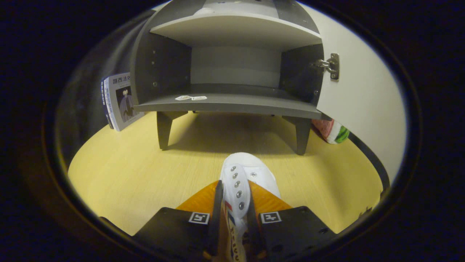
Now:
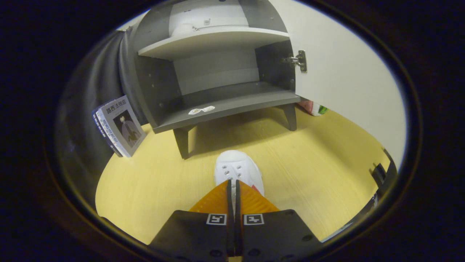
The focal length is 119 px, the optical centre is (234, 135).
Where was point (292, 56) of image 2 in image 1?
[323, 60]
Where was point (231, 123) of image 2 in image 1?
[230, 127]
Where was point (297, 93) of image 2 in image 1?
[318, 107]
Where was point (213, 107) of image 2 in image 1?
[205, 98]
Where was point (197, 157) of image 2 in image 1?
[175, 153]
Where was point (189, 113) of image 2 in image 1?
[176, 98]
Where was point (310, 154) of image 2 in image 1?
[309, 187]
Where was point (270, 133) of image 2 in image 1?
[270, 149]
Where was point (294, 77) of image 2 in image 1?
[319, 87]
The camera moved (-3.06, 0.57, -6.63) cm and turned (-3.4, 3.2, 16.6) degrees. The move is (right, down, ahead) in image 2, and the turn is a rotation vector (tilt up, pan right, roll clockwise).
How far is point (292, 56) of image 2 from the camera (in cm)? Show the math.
In image 1: (323, 60)
Lens distortion: too large to triangulate
Estimated depth ≈ 19.5 cm
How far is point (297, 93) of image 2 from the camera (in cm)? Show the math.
In image 1: (318, 107)
Lens distortion: too large to triangulate
Estimated depth ≈ 24.3 cm
